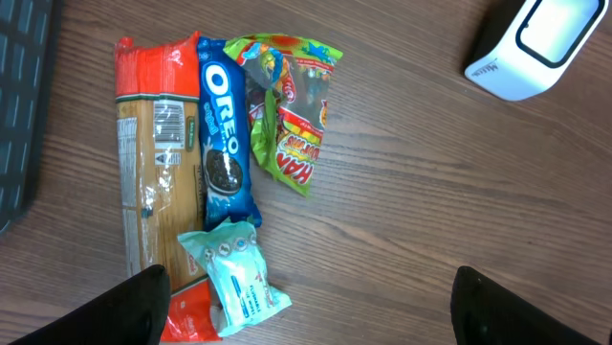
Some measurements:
Operator: Measured from the gripper's fingertips, which is closer: the white barcode scanner or the teal wipes pack at (224, 248)?
Robot: The teal wipes pack
Operator: The blue Oreo pack at (224, 121) is fixed in place; which horizontal direction should the white barcode scanner be shifted to reach it?
Robot: Left
Operator: Which direction in the image, down or up, should the blue Oreo pack at (224, 121) be moved toward the white barcode scanner?
Robot: Up
